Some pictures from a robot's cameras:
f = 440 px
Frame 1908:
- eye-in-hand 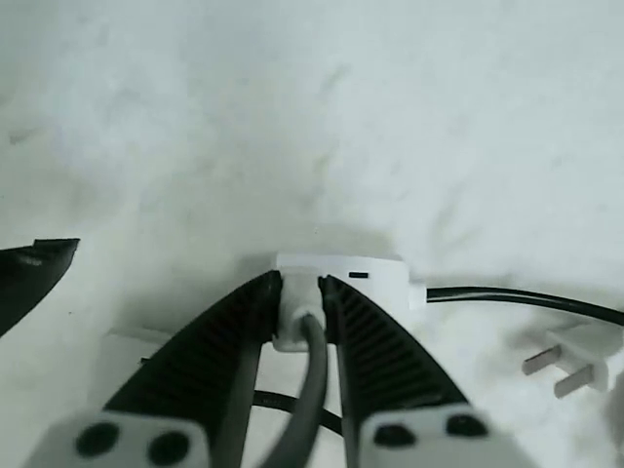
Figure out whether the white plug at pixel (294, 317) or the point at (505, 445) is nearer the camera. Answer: the point at (505, 445)
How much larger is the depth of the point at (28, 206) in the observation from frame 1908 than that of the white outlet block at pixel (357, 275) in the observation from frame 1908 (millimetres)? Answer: roughly 31 millimeters
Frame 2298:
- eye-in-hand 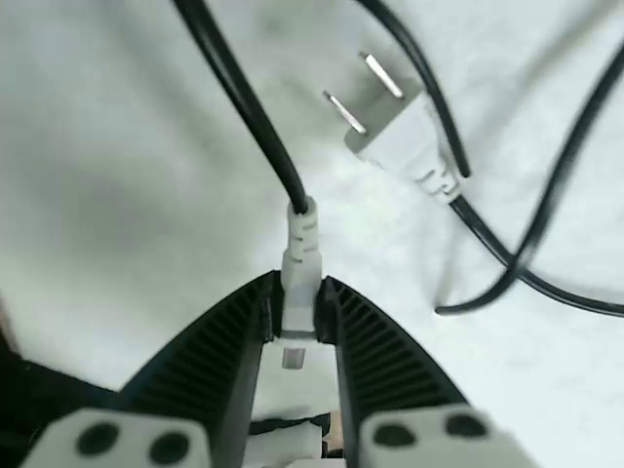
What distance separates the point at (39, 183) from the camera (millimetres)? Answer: roughly 141 millimeters
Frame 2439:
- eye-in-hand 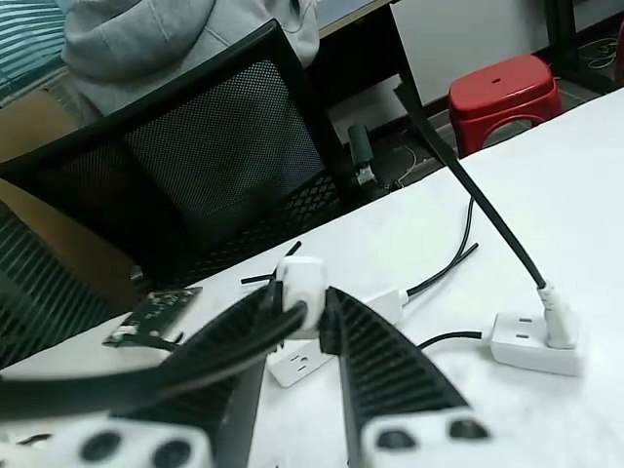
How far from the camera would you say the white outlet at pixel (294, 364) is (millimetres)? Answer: roughly 319 millimeters
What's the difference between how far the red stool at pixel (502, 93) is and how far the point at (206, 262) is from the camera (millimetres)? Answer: roughly 285 millimeters
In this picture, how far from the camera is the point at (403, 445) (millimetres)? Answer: roughly 75 millimeters
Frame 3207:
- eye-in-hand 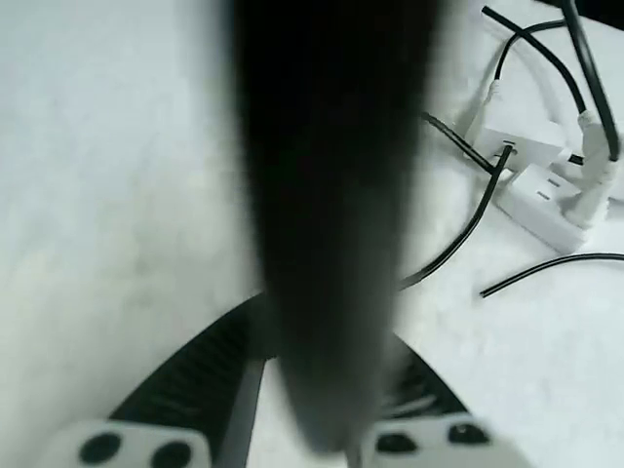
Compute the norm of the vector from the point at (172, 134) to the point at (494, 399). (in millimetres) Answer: roughly 228 millimeters
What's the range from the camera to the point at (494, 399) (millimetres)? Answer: roughly 204 millimeters
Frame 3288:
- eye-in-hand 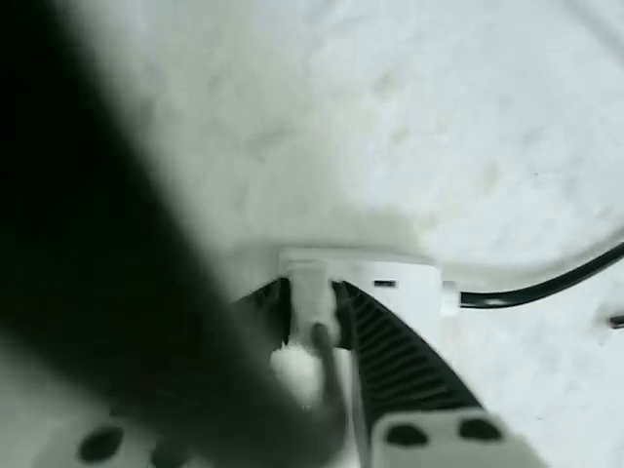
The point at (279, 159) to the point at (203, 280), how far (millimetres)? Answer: roughly 46 millimeters
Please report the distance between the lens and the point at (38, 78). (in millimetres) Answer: roughly 133 millimeters
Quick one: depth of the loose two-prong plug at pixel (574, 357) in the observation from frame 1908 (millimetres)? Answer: roughly 161 millimeters
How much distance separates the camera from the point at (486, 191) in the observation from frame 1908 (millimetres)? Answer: roughly 184 millimeters
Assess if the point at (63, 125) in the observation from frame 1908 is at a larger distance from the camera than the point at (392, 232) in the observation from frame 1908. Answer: yep
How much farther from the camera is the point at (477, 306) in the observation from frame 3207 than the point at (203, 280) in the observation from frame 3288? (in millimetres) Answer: 83 millimeters
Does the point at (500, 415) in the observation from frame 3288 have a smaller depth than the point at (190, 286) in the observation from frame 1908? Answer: yep
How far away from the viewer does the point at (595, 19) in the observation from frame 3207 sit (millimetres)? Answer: roughly 339 millimeters
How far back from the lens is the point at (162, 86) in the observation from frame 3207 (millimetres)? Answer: roughly 294 millimeters
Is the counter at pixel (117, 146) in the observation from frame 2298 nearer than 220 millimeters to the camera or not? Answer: yep
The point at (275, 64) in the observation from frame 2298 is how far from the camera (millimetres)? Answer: roughly 120 millimeters
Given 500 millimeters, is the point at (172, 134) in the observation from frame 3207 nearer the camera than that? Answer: yep
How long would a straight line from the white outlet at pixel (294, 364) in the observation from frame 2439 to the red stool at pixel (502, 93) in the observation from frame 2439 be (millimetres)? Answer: roughly 1050 millimeters
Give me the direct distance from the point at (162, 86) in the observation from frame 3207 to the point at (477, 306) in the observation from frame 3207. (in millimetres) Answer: roughly 236 millimeters
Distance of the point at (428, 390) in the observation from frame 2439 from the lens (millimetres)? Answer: roughly 89 millimeters
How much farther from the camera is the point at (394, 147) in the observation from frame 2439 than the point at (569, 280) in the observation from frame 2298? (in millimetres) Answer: 1728 millimeters
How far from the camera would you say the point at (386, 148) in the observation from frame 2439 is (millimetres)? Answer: roughly 1921 millimeters
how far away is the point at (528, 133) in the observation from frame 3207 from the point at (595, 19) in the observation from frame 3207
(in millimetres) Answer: roughly 173 millimeters
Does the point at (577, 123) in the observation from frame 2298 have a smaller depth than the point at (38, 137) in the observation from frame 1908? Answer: yep
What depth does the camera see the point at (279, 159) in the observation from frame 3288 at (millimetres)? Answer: roughly 143 millimeters
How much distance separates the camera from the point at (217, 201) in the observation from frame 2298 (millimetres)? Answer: roughly 145 millimeters
